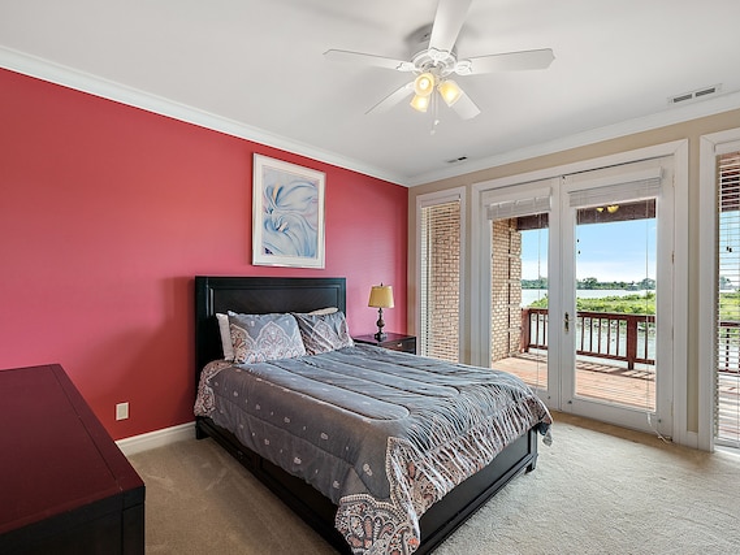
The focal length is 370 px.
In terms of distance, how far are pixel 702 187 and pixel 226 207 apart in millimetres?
3941

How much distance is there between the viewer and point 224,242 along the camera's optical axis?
10.9ft

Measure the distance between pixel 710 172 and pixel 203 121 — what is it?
4128mm

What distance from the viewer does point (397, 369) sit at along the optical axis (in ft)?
8.95

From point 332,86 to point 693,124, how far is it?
2.89m

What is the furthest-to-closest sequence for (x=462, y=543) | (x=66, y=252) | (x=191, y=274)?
(x=191, y=274) → (x=66, y=252) → (x=462, y=543)

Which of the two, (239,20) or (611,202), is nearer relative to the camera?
(239,20)

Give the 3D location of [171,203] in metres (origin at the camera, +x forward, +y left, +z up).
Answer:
(3.02, 1.62, 0.60)

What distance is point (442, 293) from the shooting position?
4.78 meters

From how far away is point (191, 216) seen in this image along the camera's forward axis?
313cm

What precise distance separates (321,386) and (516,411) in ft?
4.07

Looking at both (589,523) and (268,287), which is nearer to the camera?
(589,523)

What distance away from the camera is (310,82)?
8.69 ft

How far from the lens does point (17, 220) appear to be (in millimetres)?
2377

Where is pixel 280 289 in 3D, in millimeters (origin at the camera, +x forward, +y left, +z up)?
(3609, 874, -114)

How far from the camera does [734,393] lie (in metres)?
2.77

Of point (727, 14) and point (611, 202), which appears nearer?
point (727, 14)

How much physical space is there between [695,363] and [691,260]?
2.70 ft

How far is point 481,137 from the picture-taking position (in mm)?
3590

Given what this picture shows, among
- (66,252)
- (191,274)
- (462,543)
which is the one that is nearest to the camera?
(462,543)

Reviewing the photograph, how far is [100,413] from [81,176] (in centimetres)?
170

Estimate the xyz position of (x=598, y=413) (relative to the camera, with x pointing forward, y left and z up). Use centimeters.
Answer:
(344, -216, -129)

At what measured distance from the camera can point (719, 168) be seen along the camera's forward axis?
2.84 m
